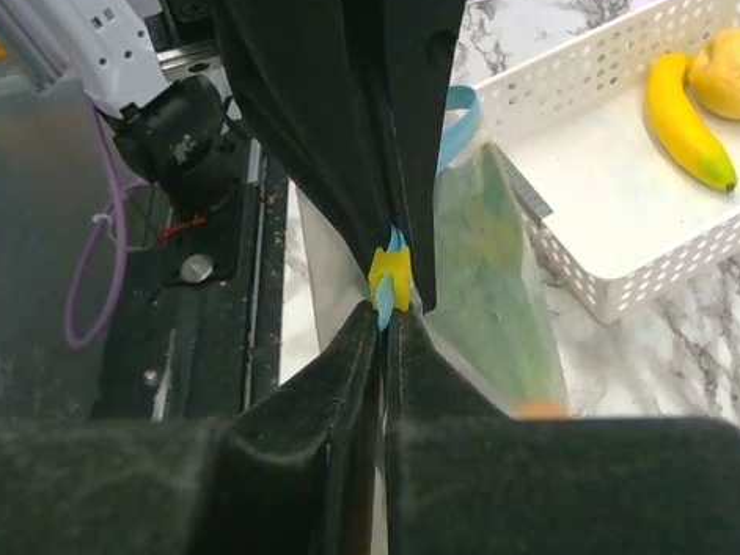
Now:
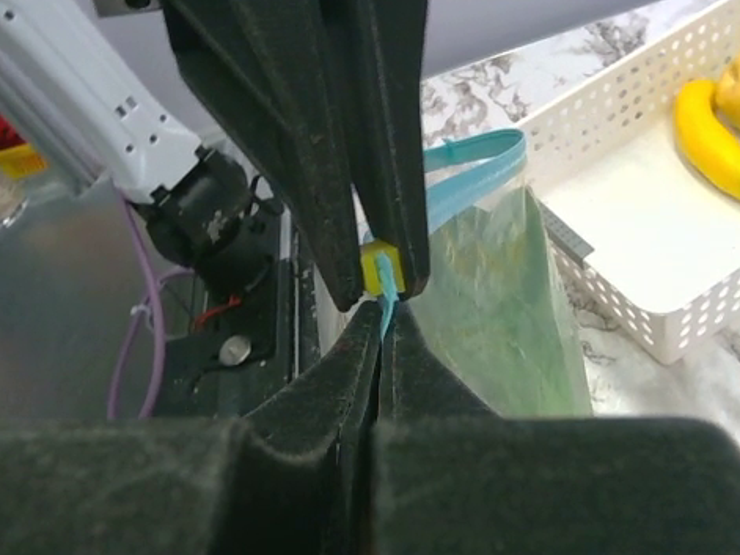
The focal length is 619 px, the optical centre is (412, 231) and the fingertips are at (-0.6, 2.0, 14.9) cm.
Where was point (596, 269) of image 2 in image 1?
[552, 230]
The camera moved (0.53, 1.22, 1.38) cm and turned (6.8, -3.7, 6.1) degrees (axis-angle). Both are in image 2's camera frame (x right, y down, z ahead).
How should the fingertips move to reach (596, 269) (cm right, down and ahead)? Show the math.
Same point in image 1: (552, 230)
Lens distortion: small
Without the rotation = (552, 230) rotated by (-6.8, 3.7, -6.1) degrees = (599, 287)
Shift in y = 287 - 269 = 18 px
Pixels from centre = 287 - 231 = 56 px
Depth = (focal length * move down - pixels from centre * move ahead) / shift = (619 * 1.22 - 56 * 1.38) / 18 = (755.18 - 77.28) / 18 = 677.9 / 18 = 37.7 cm
Right of the camera = (x - centre x) * depth / focal length = (596 - 412) * 37.7 / 619 = 11.2 cm
Down from the camera = (y - centre y) * depth / focal length = (269 - 231) * 37.7 / 619 = 2.3 cm
From the fingertips = (right, down, depth) - fingertips = (11.2, 2.3, 37.7) - (-0.6, 2.0, 14.9) = (11.8, 0.3, 22.8) cm
Between the fingers? no
